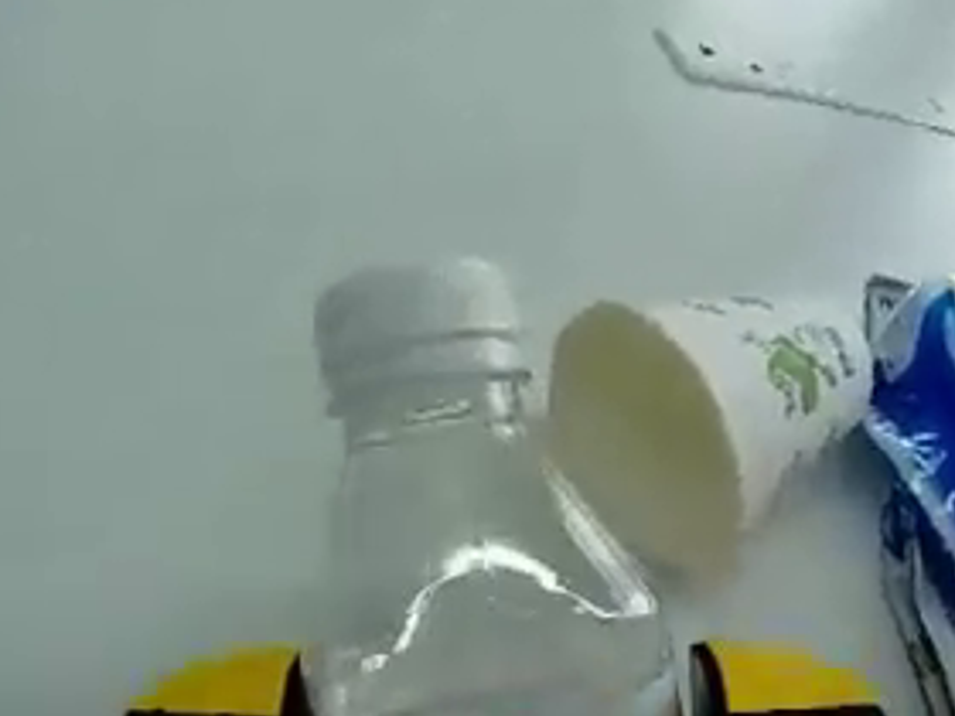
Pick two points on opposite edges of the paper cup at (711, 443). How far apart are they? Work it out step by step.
Real size: about 6.9 cm
Edge pixels: (711, 301), (711, 574)
Size in the image = 574 - 301 = 273 px
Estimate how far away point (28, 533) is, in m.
0.159
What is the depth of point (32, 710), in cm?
13.1
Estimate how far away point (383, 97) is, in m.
0.313
